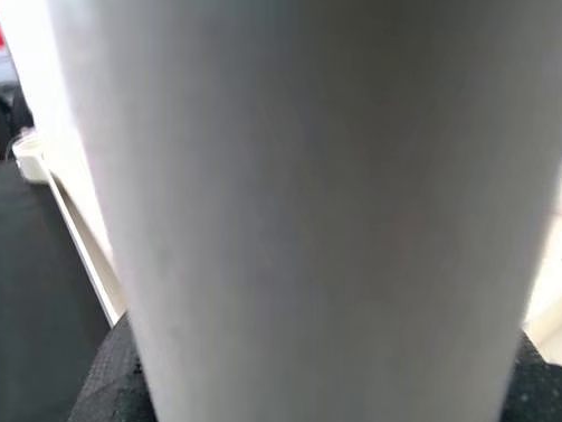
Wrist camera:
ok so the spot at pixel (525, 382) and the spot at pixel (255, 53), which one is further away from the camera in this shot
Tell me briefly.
The spot at pixel (525, 382), by depth.
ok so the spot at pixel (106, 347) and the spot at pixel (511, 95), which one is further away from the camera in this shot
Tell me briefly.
The spot at pixel (106, 347), by depth.
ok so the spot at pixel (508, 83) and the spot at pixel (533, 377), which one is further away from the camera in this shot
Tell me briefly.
The spot at pixel (533, 377), by depth.
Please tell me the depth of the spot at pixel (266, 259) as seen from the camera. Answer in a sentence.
It's roughly 4.7 cm from the lens.
